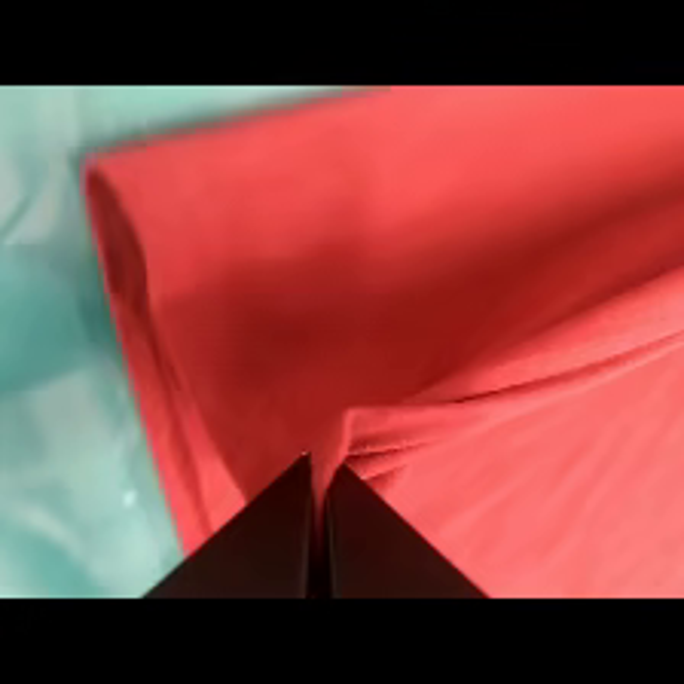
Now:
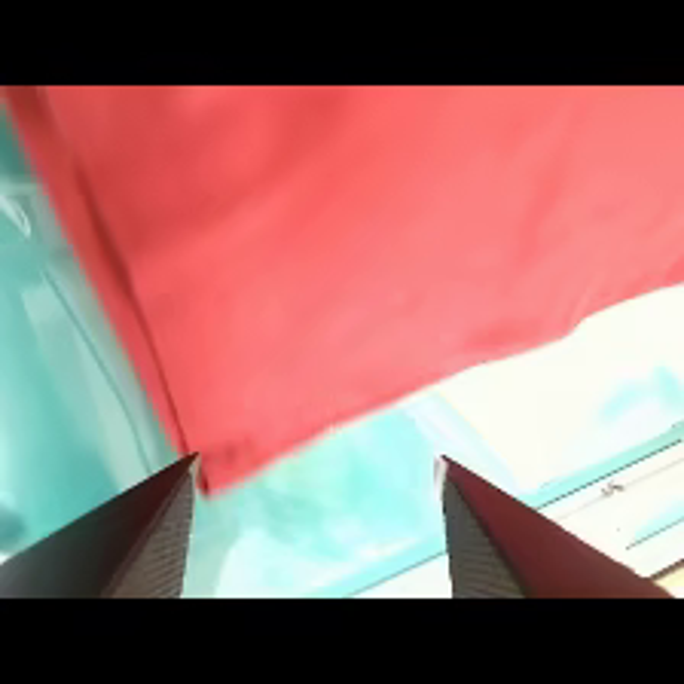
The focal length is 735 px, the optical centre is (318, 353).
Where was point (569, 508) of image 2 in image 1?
out of view
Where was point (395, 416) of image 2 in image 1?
out of view
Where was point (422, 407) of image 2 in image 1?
out of view
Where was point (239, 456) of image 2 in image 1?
out of view
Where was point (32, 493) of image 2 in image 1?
out of view
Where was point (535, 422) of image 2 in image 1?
out of view
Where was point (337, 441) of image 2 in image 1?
out of view
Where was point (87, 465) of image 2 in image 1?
out of view
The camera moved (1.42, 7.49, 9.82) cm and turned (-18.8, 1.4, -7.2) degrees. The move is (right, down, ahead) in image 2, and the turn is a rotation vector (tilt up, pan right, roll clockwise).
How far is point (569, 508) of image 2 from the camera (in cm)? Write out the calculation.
In image 1: out of view, so can't triangulate
Depth by eye ≈ 47.9 cm
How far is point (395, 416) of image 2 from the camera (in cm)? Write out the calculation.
In image 1: out of view, so can't triangulate
Depth by eye ≈ 33.1 cm
